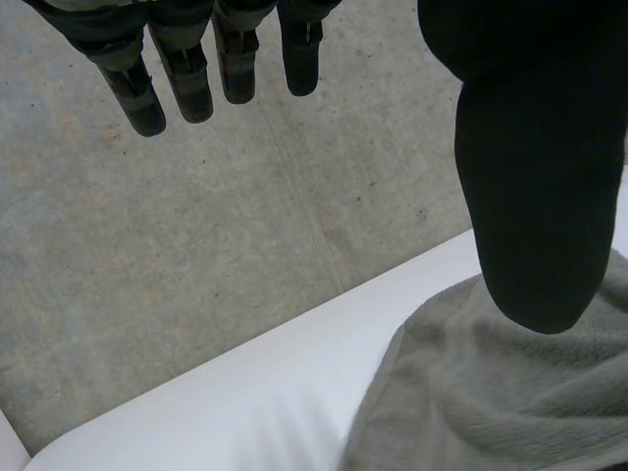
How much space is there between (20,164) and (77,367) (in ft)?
1.074

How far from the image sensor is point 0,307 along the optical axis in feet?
1.902

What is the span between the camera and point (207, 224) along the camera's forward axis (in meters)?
0.655

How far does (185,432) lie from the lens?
503 mm

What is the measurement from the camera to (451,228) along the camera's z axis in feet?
2.581

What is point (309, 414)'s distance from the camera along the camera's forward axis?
457 millimetres

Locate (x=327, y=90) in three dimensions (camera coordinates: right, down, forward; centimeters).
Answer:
(2.2, -26.8, 69.5)

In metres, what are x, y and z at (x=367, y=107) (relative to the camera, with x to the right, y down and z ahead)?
(0.098, -0.246, 0.719)

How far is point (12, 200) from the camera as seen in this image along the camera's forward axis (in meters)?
0.574

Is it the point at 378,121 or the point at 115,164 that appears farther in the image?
the point at 378,121

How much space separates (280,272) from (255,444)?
1.018 ft

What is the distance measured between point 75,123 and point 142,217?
17.3 centimetres

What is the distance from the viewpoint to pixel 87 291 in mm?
611

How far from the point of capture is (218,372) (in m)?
0.617

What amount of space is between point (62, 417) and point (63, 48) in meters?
0.577

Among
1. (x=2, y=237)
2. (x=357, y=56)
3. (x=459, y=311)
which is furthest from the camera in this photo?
(x=357, y=56)

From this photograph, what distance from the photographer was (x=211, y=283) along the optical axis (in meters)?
0.663

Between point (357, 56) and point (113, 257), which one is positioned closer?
point (113, 257)

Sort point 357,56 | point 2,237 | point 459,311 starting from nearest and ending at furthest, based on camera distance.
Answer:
point 459,311
point 2,237
point 357,56

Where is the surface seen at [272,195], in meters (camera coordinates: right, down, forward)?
(-0.075, -0.076, 0.682)

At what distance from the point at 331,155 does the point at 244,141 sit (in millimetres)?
157

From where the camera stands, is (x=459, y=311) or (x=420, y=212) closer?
(x=459, y=311)

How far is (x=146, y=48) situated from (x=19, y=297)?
436mm
